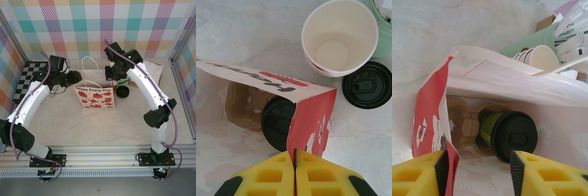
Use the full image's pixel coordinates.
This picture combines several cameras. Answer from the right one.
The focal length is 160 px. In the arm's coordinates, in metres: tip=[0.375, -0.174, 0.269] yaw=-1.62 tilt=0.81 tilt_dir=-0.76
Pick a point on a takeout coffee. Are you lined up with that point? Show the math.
Takeout coffee: at (507, 132)
Where the gripper would land if it went straight down: (403, 131)
Gap right in the picture ≈ 0.124 m
Gap up in the picture ≈ 0.001 m
Picture right, in the arm's axes = (cos(yaw), sin(yaw)) = (cos(-1.62), sin(-1.62)) = (-0.049, -0.999)
Picture up, in the arm's axes = (-sin(yaw), cos(yaw)) = (0.999, -0.049)
Move = gap right × picture right + gap up × picture up = 0.124 × (-0.049, -0.999) + 0.001 × (0.999, -0.049) = (-0.005, -0.124) m
Target = tip + move = (0.375, -0.174) + (-0.005, -0.124) = (0.370, -0.298) m
Length of the move = √((-0.005)² + (-0.124)²) = 0.124 m
Lined up (within 0.02 m)? 0.124 ≥ 0.02, so no
